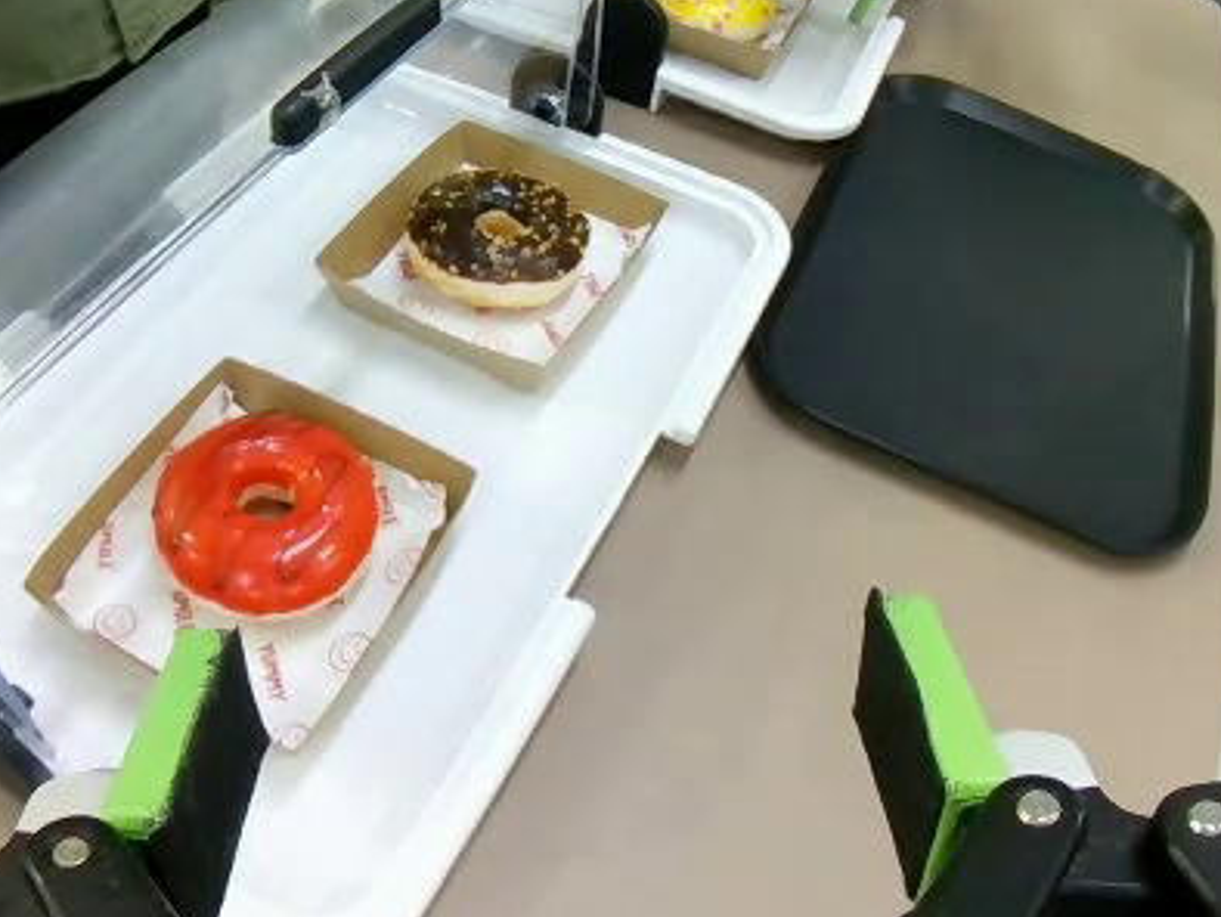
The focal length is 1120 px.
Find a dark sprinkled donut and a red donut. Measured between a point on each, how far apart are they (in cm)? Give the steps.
Dark sprinkled donut: pixel (481, 221), depth ≈ 57.4 cm
Red donut: pixel (261, 559), depth ≈ 41.9 cm
Gap across the image ≈ 16.4 cm
Depth gap = 57.4 - 41.9 = 15.5 cm
Distance = sqrt(gap across the image^2 + depth gap^2) = sqrt(16.4^2 + 15.5^2) = 22.6 cm
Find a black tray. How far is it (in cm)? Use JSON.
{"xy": [990, 311], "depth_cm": 59.4}
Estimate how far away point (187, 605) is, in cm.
43.1
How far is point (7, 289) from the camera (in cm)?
31.8
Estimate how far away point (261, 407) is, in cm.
49.1
